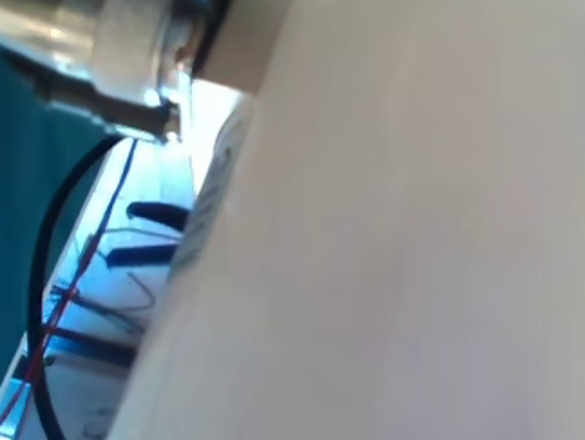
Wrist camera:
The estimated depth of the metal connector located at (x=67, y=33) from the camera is 21.1 cm.
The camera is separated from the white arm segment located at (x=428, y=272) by 15.5 cm.
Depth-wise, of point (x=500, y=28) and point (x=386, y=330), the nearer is point (x=386, y=330).
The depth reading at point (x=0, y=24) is 21.3 cm.
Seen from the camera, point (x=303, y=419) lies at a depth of 14.6 cm.
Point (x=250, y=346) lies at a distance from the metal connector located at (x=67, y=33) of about 8.5 cm.
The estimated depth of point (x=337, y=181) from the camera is 16.6 cm.
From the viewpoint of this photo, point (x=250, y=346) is 15.6 cm away.
